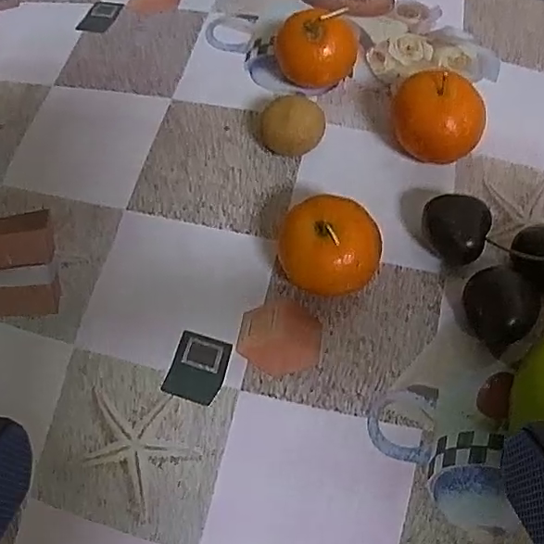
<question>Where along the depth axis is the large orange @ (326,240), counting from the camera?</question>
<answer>7.6 inches</answer>
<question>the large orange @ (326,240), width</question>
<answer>1.4 inches</answer>
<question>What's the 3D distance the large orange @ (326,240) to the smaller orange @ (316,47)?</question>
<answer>3.7 inches</answer>
